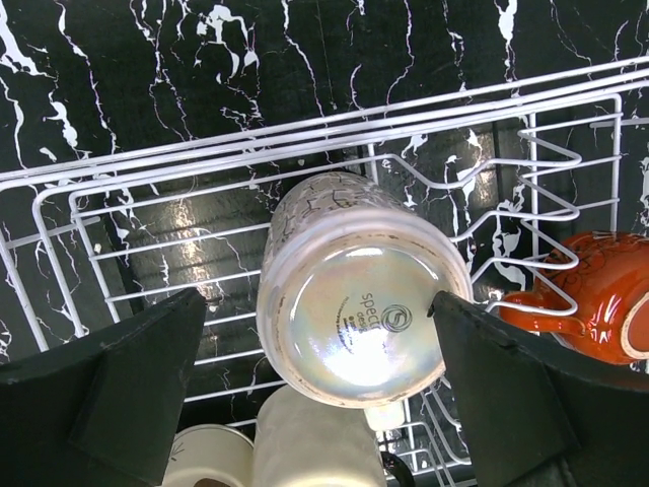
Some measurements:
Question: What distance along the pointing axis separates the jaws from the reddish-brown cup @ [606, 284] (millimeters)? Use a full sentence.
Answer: The fingertips would draw level with the reddish-brown cup @ [606, 284] after a forward move of 47 mm.

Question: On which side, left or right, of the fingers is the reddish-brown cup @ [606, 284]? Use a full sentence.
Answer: To bring the tool in line with the reddish-brown cup @ [606, 284], nudge it right.

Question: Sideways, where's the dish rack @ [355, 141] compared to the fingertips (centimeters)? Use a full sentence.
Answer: The side offset from the fingertips to the dish rack @ [355, 141] works out to 2.1 cm right.

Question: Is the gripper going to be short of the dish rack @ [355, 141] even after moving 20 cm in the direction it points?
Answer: no

